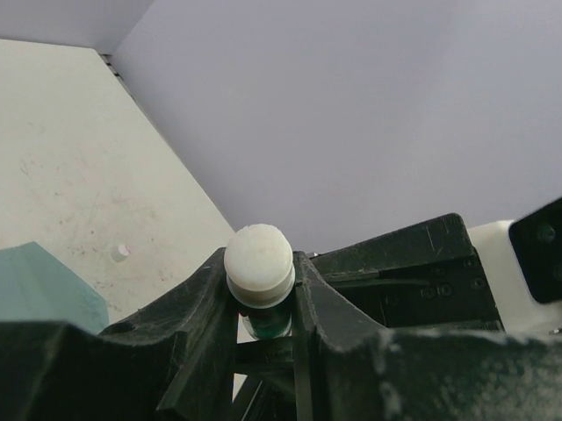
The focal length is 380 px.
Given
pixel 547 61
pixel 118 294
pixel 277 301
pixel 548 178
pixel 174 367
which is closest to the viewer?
pixel 174 367

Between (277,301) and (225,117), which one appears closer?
(277,301)

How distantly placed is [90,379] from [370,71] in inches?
30.82

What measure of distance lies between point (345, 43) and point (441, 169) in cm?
31.2

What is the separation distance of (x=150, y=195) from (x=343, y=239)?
42.1 cm

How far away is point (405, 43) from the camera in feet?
2.341

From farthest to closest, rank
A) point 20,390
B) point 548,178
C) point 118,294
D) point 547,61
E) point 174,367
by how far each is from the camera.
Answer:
point 548,178
point 547,61
point 118,294
point 174,367
point 20,390

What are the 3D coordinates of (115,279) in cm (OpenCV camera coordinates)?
(-24.0, 10.0, 54.5)

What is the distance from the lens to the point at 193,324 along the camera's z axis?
76 mm

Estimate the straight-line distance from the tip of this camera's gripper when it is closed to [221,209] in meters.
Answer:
0.772

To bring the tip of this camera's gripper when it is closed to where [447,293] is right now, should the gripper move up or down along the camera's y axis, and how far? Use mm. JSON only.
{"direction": "down", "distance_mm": 21}

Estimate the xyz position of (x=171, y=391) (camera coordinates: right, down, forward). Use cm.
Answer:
(-1.8, 2.9, 6.0)

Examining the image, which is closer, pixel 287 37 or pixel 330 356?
pixel 330 356

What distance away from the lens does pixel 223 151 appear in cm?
86.7

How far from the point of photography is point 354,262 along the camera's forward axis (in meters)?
0.174

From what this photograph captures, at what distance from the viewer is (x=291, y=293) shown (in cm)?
11.0

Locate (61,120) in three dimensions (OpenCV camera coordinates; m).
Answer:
(-0.369, -0.152, 0.632)

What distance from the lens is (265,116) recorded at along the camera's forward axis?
81.9 centimetres

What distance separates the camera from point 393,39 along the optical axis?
0.717 m

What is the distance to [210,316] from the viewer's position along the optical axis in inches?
3.53

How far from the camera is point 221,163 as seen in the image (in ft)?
2.875

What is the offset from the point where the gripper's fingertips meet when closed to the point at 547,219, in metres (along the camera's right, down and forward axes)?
(0.127, -0.015, 0.022)

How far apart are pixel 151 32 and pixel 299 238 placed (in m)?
0.565

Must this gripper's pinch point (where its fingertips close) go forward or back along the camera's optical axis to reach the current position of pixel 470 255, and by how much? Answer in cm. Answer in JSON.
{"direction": "forward", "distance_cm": 2.9}

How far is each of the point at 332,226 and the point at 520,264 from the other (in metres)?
0.665

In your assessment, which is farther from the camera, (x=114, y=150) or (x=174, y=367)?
(x=114, y=150)

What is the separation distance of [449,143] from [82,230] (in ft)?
2.189
